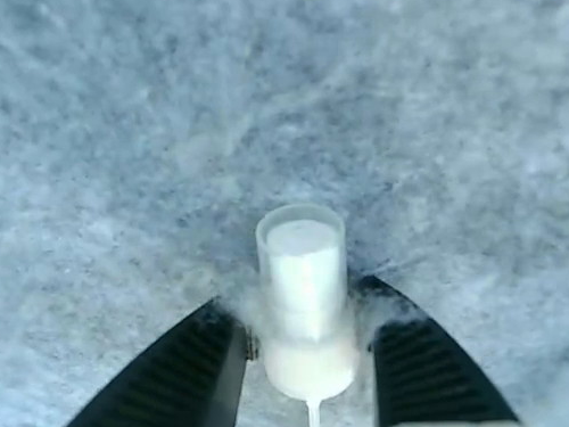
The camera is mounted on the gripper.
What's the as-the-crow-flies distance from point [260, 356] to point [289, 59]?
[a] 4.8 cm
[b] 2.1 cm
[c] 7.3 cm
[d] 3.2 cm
[c]
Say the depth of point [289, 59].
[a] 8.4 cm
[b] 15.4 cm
[a]
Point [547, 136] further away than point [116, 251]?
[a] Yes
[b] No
[b]
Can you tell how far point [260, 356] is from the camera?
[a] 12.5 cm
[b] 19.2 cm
[a]
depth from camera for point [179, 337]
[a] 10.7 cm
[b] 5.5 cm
[a]
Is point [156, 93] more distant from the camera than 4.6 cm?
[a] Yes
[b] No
[a]
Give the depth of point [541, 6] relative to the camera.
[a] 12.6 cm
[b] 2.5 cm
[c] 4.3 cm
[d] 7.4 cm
[d]
